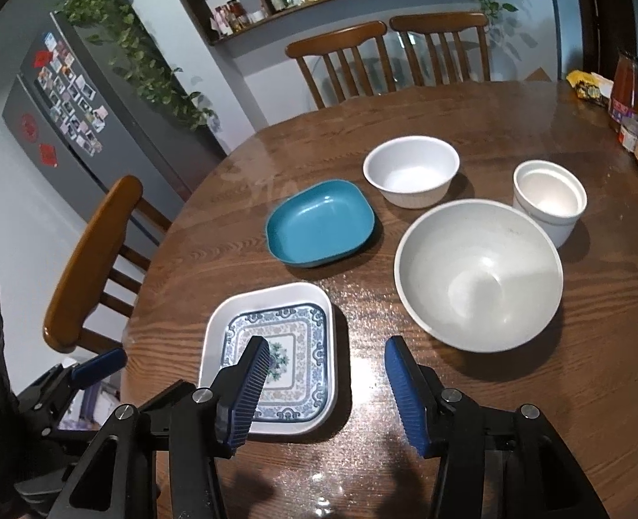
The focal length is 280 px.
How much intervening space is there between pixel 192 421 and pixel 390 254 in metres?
0.26

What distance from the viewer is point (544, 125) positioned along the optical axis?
33.0cm

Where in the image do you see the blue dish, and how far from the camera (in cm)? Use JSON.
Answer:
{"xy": [320, 224], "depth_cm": 35.3}

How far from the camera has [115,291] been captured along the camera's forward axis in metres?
0.99

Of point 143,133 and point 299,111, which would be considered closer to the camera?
point 143,133

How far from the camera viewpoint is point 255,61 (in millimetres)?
1142

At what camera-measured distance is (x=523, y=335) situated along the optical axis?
0.500 feet

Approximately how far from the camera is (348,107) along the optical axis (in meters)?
0.56

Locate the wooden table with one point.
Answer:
(578,367)

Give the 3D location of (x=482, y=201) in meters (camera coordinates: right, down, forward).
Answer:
(0.148, -0.055, 0.219)

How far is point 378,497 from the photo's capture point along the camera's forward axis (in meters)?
0.15

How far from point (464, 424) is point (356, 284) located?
0.744ft

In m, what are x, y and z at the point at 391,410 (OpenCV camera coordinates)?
(0.059, 0.123, 0.198)

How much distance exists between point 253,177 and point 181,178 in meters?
0.87

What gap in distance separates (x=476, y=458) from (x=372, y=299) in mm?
222

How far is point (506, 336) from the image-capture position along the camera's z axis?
171 millimetres

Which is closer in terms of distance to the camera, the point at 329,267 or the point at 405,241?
the point at 405,241

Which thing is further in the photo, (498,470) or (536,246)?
(536,246)

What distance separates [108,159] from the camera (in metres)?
0.95

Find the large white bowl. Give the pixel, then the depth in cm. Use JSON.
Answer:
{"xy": [479, 274], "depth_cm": 23.1}
